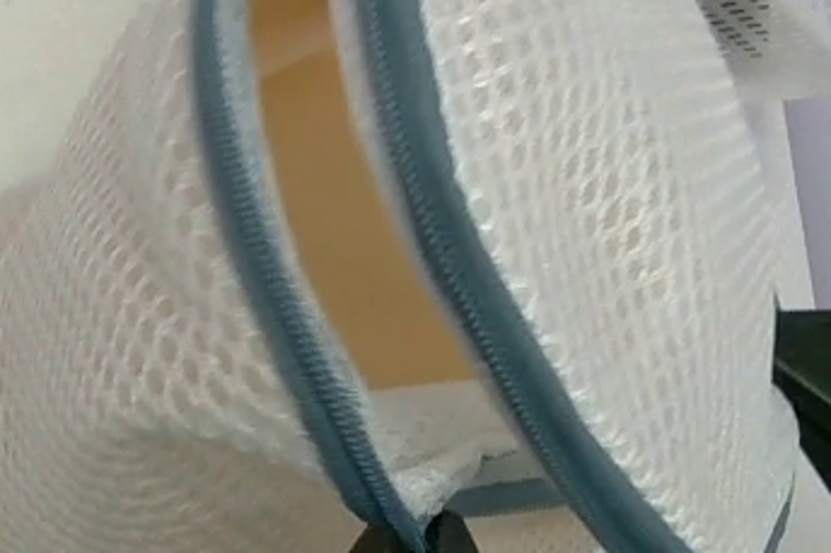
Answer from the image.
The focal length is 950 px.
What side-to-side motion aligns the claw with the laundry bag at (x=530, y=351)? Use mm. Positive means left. -14
